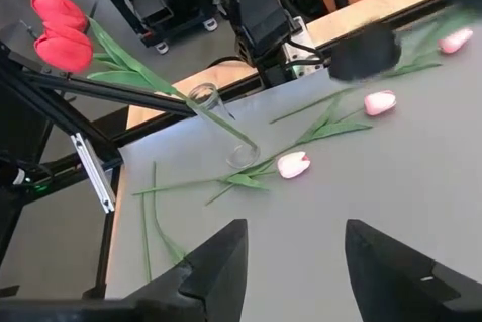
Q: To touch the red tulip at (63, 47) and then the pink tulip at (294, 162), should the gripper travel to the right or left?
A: right
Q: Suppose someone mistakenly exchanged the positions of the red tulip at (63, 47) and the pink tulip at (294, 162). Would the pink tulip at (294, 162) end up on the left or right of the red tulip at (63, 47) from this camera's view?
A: left
